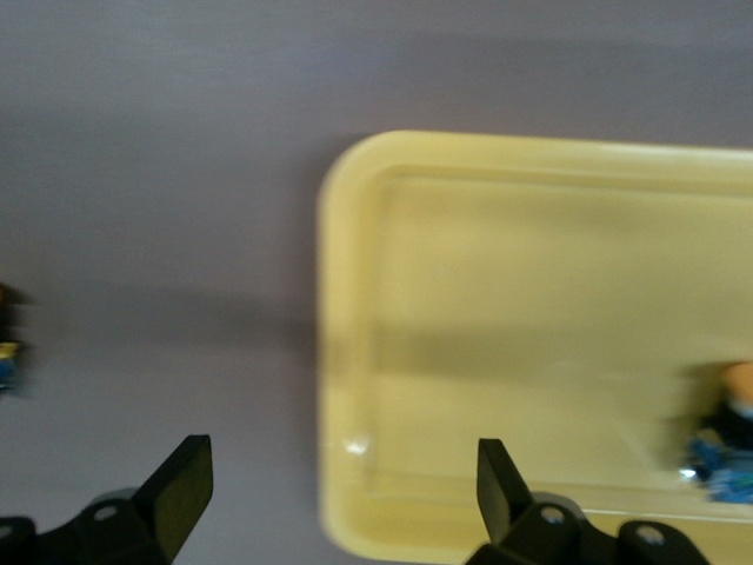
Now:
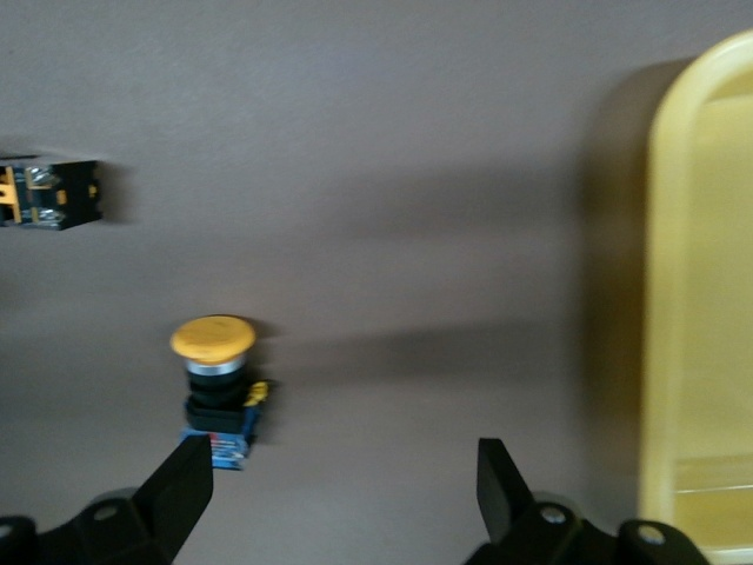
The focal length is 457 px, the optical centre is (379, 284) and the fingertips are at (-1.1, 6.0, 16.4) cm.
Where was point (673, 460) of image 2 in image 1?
[351, 472]
